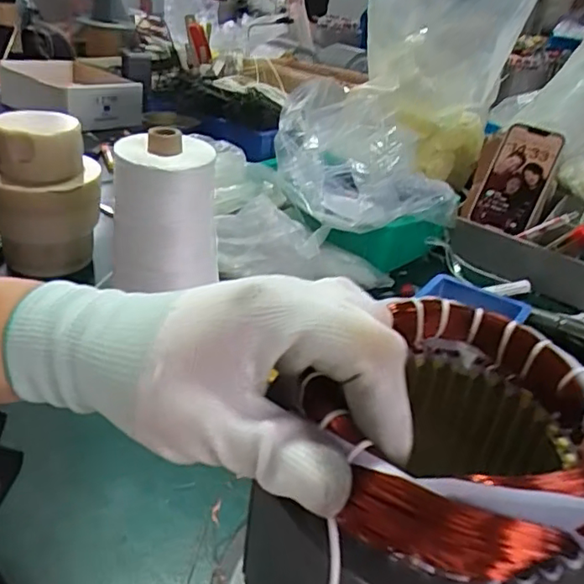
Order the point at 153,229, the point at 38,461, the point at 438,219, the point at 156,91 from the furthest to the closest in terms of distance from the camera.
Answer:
the point at 156,91 > the point at 438,219 > the point at 153,229 > the point at 38,461

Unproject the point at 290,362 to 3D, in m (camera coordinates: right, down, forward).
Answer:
(0.000, 0.025, 0.207)

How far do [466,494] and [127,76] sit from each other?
1.23m

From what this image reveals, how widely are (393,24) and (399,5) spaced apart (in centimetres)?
2.7

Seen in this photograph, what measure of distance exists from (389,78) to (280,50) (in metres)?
0.54

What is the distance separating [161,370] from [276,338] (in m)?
0.04

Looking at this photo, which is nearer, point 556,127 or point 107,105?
point 556,127

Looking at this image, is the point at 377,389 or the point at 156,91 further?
the point at 156,91

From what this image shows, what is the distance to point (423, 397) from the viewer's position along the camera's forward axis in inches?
11.85

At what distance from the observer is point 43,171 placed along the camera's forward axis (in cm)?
57.4

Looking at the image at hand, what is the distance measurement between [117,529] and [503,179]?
61.9 centimetres

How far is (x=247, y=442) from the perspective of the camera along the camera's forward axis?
20.1cm

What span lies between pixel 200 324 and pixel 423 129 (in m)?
0.74

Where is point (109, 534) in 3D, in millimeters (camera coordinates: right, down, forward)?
(-113, 150, 363)

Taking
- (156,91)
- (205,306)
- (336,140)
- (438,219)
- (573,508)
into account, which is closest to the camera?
(573,508)

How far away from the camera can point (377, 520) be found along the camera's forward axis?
7.84 inches

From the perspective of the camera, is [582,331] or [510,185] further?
[510,185]

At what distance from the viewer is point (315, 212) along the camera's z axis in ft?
2.03

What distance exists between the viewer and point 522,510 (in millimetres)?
186

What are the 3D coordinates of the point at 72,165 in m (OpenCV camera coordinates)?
(-0.220, -0.126, 0.589)

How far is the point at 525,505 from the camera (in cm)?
18.5

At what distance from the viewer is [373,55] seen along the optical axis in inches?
35.33

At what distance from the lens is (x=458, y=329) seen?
0.946 ft
